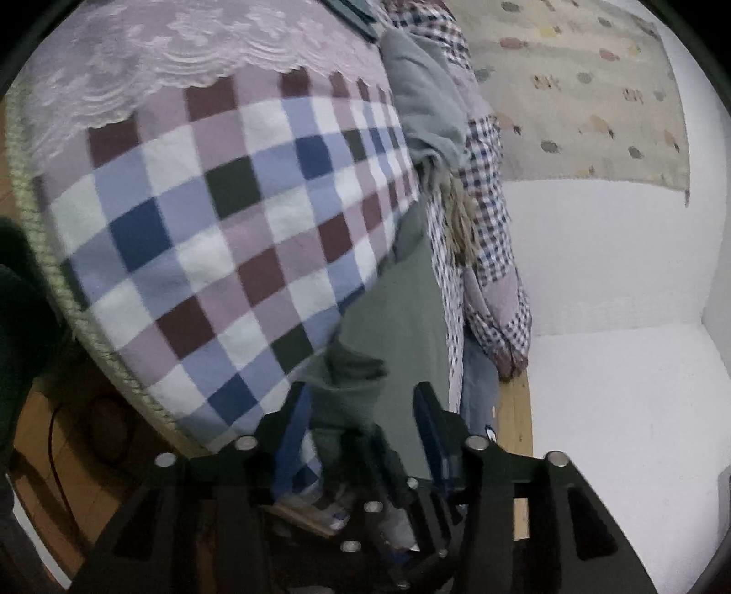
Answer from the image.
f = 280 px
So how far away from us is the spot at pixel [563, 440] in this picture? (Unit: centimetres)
The camera is 109.4 centimetres from the spot at pixel [563, 440].
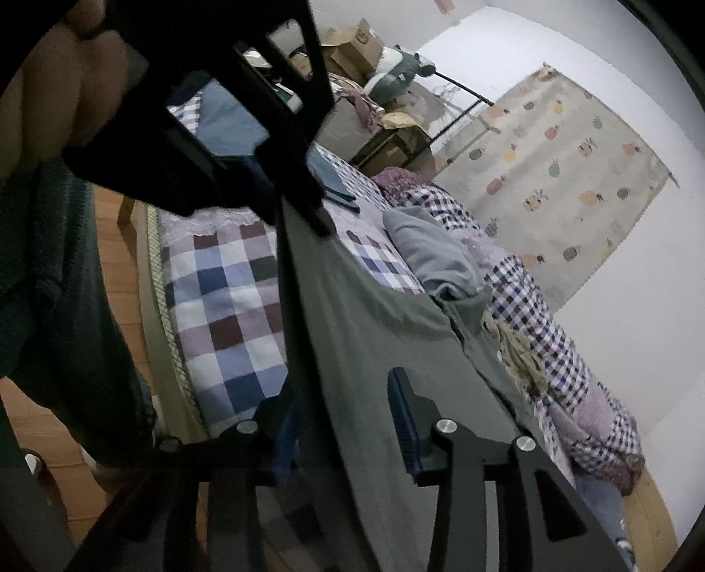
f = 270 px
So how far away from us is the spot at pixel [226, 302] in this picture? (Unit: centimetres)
The camera is 20.3 centimetres from the spot at pixel [226, 302].
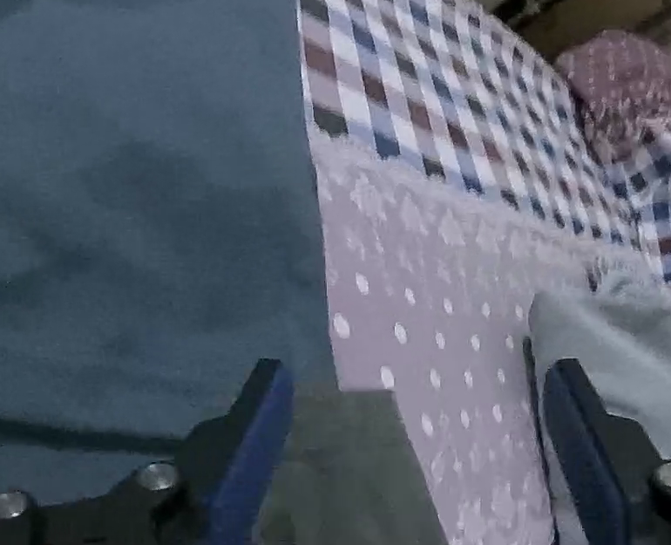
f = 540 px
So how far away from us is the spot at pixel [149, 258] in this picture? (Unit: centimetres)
The camera is 15.5 centimetres from the spot at pixel [149, 258].
